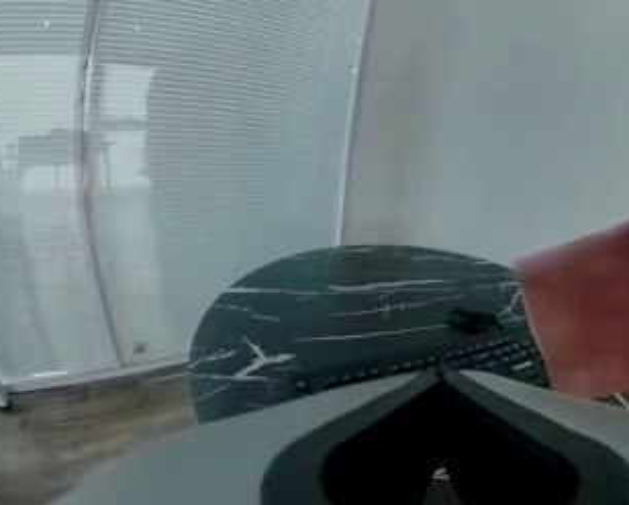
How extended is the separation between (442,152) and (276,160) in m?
0.720

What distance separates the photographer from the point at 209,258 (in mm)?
1375

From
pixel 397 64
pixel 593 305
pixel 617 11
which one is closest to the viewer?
pixel 593 305

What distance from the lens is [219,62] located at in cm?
110.2

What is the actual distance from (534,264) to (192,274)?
1.374 metres

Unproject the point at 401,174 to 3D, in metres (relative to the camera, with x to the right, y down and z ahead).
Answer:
(0.421, -0.393, 1.492)

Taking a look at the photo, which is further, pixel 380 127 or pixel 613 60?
pixel 380 127

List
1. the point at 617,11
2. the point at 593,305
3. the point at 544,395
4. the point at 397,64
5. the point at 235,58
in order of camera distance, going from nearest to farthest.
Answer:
the point at 544,395 < the point at 593,305 < the point at 617,11 < the point at 235,58 < the point at 397,64

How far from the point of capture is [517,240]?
945mm

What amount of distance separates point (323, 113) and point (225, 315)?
3.454 ft

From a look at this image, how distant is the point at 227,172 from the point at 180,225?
0.903 feet

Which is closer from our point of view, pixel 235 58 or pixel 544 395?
pixel 544 395

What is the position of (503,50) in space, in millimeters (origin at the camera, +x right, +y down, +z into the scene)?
(669, -796, 880)

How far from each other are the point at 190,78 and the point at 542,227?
1.384 metres

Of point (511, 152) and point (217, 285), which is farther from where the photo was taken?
point (217, 285)

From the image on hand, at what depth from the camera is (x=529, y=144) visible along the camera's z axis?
0.850 meters

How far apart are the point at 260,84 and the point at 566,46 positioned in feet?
3.831

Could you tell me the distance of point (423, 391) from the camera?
0.092 meters

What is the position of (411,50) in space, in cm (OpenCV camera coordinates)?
(41.2, -100.9, 129.7)

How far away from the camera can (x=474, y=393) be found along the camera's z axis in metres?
0.084

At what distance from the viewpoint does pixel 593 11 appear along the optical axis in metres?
0.535

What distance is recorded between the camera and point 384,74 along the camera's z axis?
1314mm

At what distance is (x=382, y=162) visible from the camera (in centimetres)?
148.9
